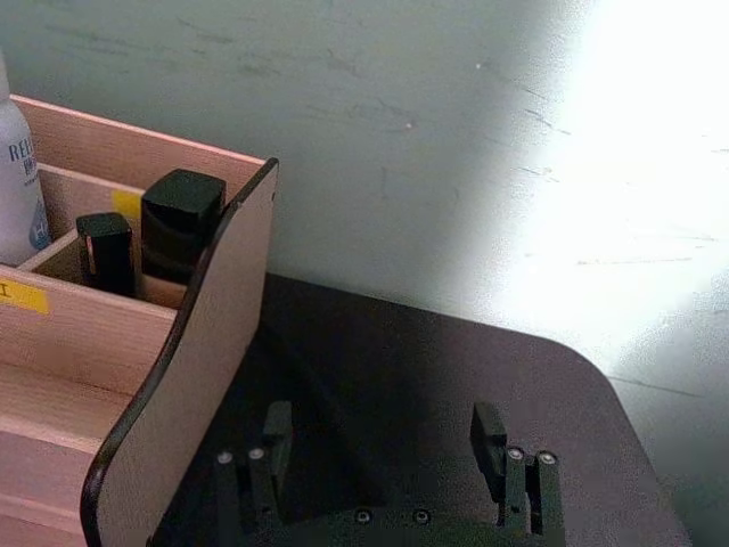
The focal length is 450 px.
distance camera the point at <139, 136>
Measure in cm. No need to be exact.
Roughly 27 centimeters from the viewpoint.
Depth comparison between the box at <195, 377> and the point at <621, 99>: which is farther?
The point at <621, 99> is further.
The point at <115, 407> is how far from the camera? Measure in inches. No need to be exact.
I'd say 9 inches.
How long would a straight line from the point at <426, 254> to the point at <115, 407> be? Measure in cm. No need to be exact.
approx 27 centimeters
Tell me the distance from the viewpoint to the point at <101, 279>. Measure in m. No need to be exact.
Around 0.21 meters.
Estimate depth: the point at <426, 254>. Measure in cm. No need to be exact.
Estimated at 40 centimeters.
